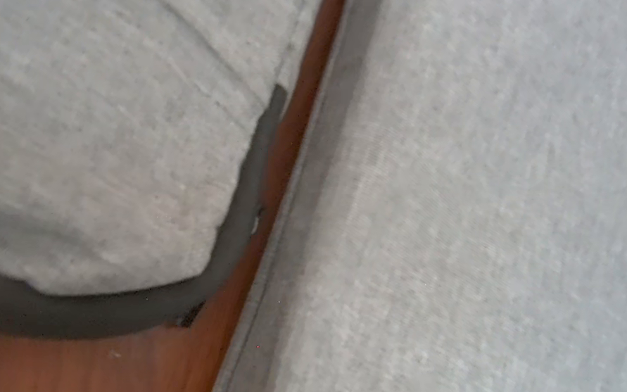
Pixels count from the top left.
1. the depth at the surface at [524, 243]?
13.3 centimeters.
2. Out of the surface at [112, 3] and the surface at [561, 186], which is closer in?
The surface at [112, 3].
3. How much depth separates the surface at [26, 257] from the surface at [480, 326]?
4.3 centimeters.
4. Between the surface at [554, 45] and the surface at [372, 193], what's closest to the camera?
The surface at [372, 193].
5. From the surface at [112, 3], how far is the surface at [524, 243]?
11.2 centimeters.
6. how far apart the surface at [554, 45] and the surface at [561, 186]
4.1 centimeters.
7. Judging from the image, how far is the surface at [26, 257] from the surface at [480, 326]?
10.2 centimeters.
